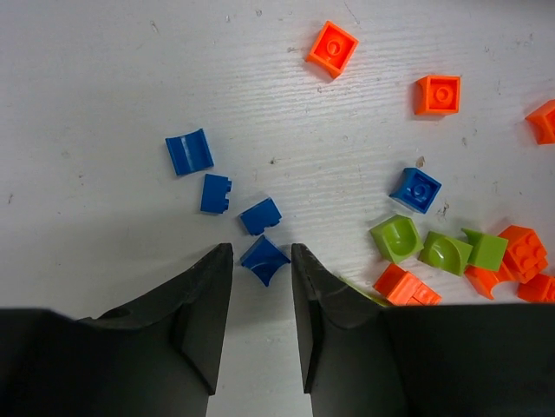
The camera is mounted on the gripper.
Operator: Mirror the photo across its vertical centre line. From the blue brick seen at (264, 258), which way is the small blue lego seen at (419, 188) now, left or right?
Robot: Left
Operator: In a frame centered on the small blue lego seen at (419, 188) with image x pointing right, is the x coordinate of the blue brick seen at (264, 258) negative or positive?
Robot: Negative
